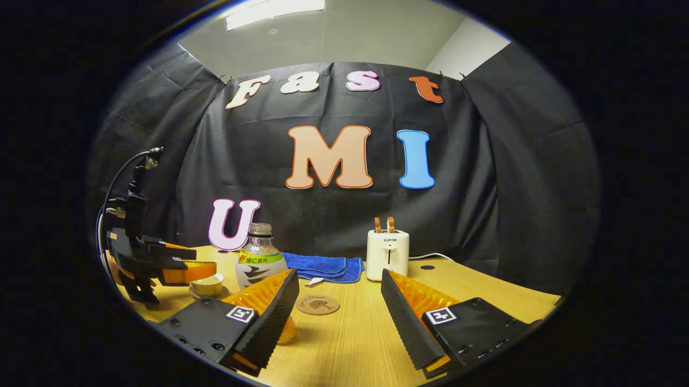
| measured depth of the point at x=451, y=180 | 61.9 centimeters |
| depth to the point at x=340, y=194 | 68.2 centimeters |
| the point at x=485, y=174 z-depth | 57.9 centimeters |
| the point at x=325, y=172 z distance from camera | 69.6 centimeters |
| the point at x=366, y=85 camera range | 79.6 centimeters |
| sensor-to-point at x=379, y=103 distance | 74.8 centimeters |
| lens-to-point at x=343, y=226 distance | 67.2 centimeters |
